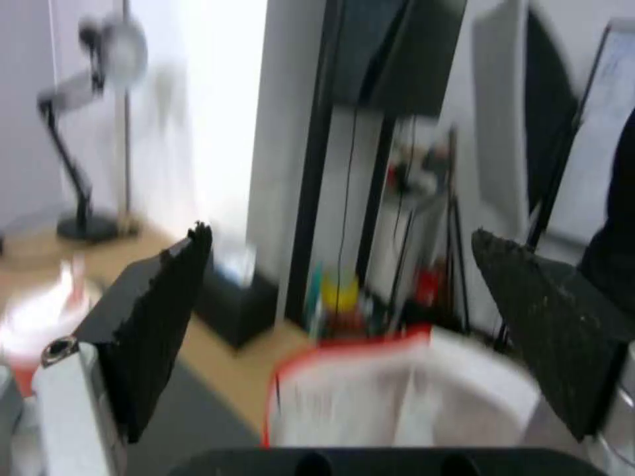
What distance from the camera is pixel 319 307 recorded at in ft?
3.37

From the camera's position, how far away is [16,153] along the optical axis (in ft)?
3.65

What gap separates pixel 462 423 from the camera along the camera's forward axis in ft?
0.91

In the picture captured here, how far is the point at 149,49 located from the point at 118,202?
1.323 feet

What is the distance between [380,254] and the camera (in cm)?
178.6

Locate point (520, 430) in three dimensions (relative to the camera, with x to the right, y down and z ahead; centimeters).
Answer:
(16.1, 11.6, 25.3)

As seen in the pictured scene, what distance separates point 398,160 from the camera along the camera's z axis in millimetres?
2022

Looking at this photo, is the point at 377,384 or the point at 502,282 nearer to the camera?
the point at 502,282

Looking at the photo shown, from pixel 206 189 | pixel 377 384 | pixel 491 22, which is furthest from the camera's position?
pixel 491 22

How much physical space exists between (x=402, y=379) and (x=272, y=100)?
0.65 m

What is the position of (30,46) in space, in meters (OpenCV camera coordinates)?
(-0.978, -0.487, 1.088)

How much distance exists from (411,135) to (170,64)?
6.093ft

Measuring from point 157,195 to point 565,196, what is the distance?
246.4 centimetres

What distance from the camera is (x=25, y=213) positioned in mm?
1167

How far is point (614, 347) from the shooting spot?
0.234 ft

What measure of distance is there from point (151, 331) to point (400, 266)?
6.001ft

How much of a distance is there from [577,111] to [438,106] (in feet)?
2.05

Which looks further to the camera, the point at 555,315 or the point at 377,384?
the point at 377,384

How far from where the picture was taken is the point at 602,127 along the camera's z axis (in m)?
1.79

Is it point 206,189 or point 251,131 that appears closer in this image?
point 251,131

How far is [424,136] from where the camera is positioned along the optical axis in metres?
2.51

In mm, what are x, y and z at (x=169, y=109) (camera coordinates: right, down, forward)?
(-435, -281, 937)

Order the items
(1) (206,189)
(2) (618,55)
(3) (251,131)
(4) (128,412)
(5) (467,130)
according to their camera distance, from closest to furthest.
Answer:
(4) (128,412), (3) (251,131), (1) (206,189), (2) (618,55), (5) (467,130)
